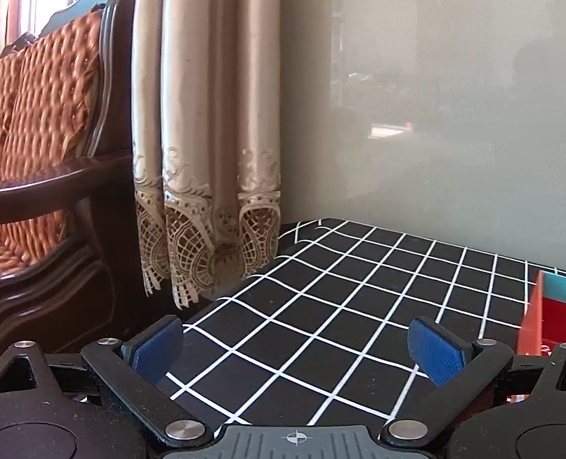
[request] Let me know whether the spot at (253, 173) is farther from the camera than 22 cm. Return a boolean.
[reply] True
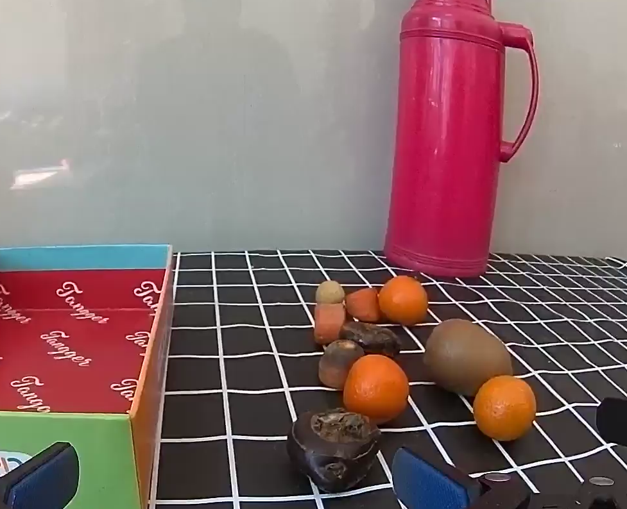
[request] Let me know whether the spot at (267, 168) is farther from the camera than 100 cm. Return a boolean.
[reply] False
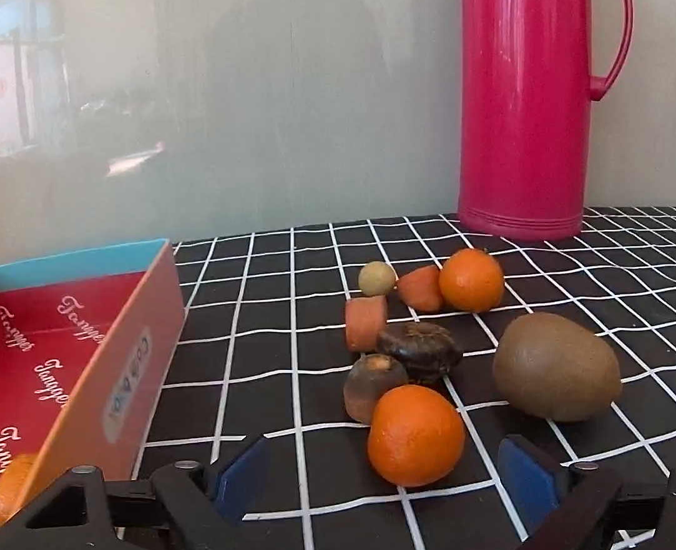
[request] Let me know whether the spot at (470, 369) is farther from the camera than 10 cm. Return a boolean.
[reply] True
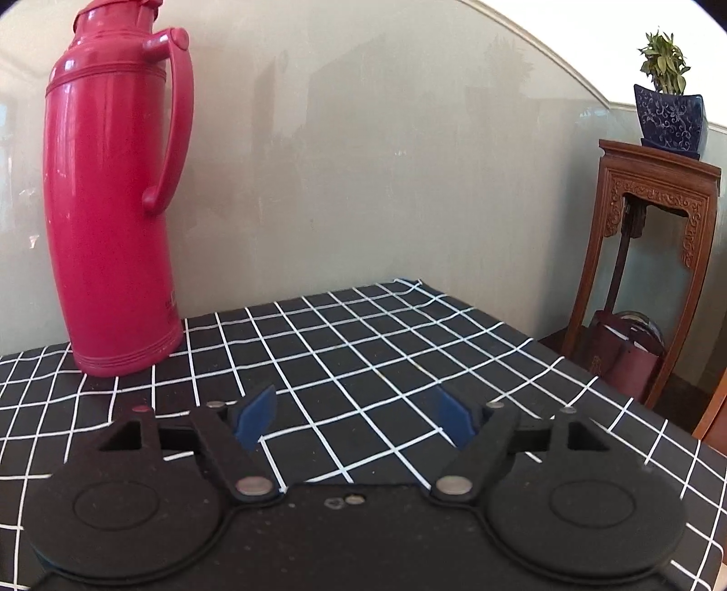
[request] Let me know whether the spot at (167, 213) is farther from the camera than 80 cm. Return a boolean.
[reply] False
